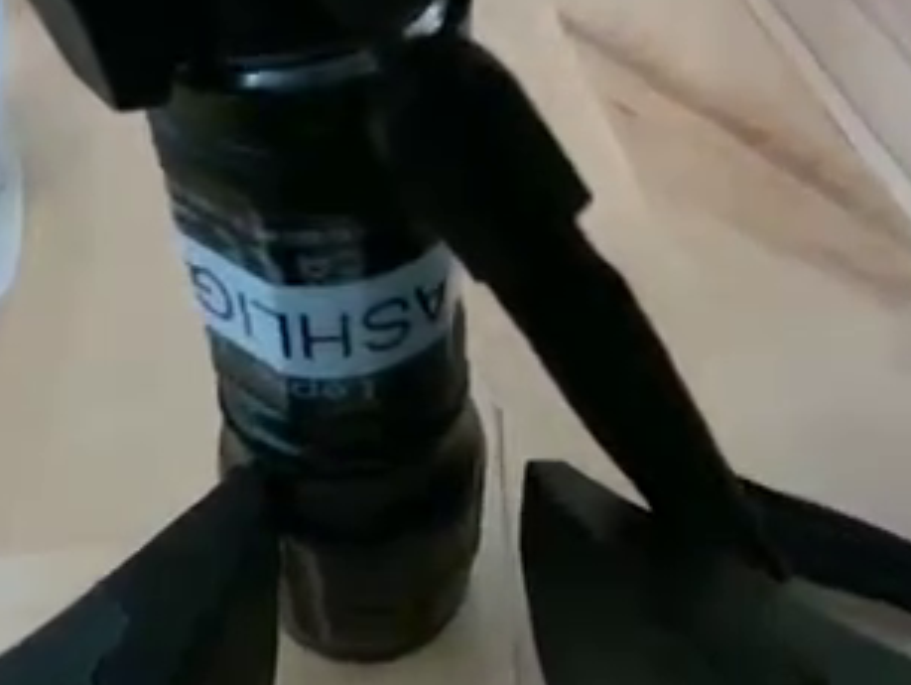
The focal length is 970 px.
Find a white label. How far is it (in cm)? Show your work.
Location: (328, 329)
Endpoints: (201, 307), (454, 316)
Span in pixels = sqrt((454 - 201)^2 + (316 - 307)^2) = 253 px
Actual span: about 2.4 cm
Distance = focal length * actual span / span in pixels = 970 * 2.4 / 253 = 9.2 cm
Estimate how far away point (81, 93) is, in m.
0.23
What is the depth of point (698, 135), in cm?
19.9
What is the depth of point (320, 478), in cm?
9.8
